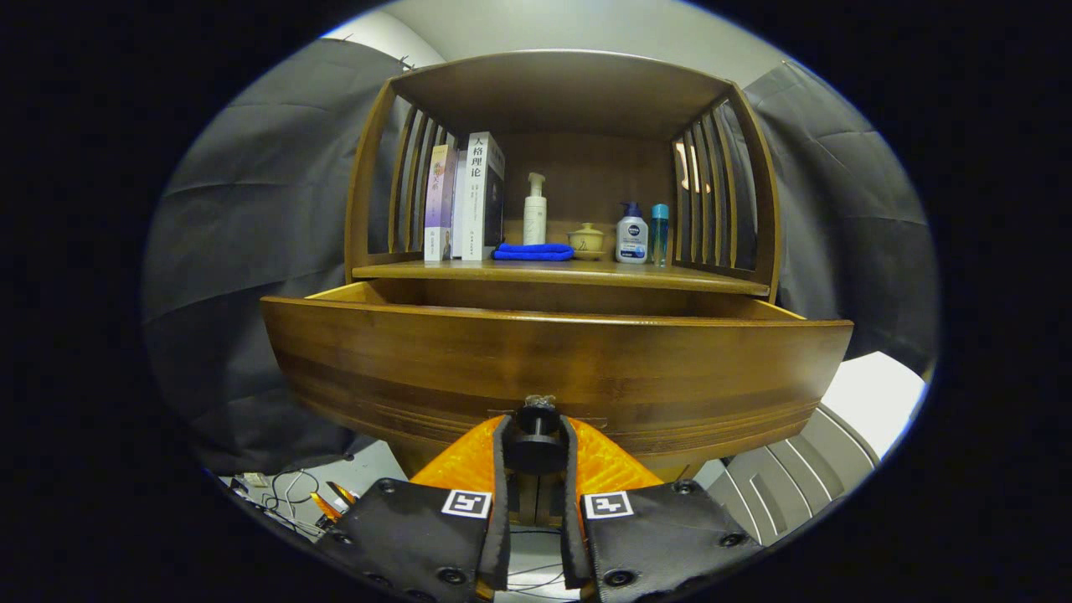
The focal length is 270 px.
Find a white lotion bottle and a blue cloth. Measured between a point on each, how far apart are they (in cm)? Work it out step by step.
White lotion bottle: pixel (533, 223), depth ≈ 48.9 cm
Blue cloth: pixel (553, 252), depth ≈ 45.9 cm
Difference across the image ≈ 8.2 cm
Depth difference = 48.9 - 45.9 = 3.0 cm
Total distance = sqrt(difference across the image^2 + depth difference^2) = sqrt(8.2^2 + 3.0^2) = 8.7 cm
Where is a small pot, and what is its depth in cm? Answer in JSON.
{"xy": [586, 239], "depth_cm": 50.4}
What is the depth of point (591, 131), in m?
0.505
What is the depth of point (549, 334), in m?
0.151
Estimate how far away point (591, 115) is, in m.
0.427
